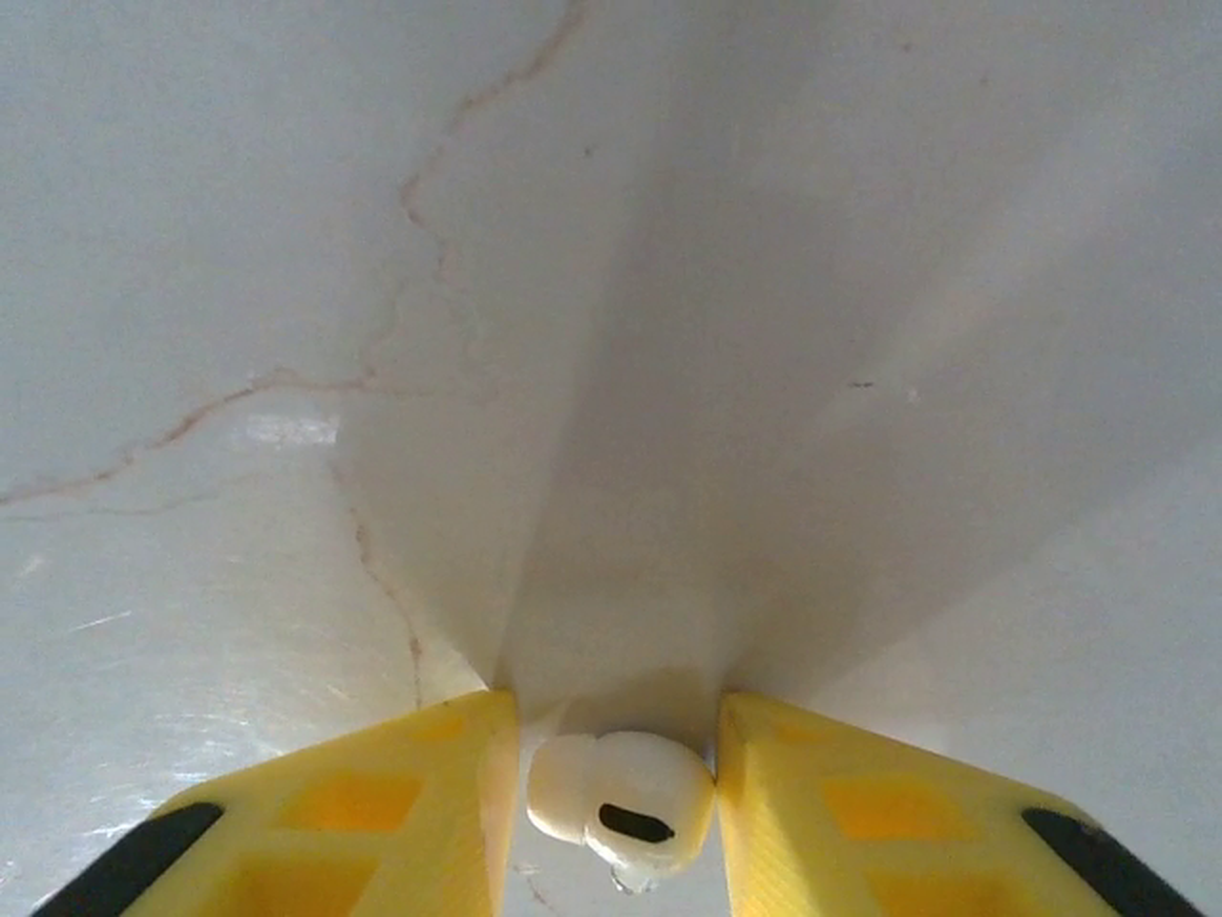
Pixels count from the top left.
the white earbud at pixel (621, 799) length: 2 cm.
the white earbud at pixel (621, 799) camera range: 9 cm.
